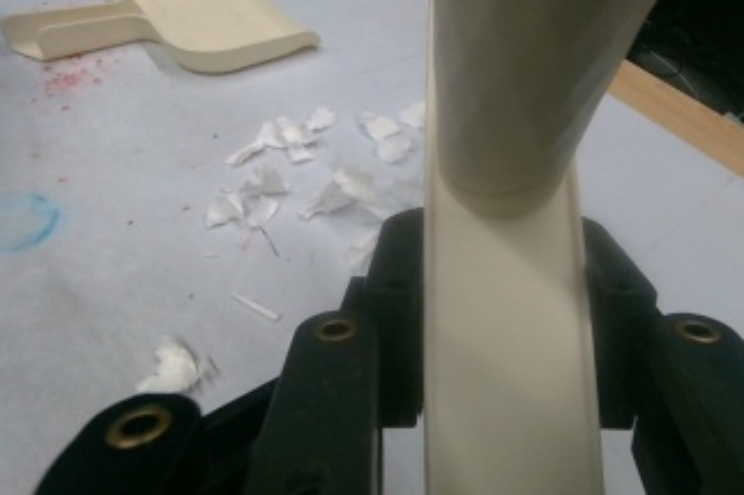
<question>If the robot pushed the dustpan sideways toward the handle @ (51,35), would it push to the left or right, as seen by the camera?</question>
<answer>left</answer>
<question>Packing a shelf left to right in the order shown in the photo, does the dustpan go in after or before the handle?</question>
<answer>after</answer>
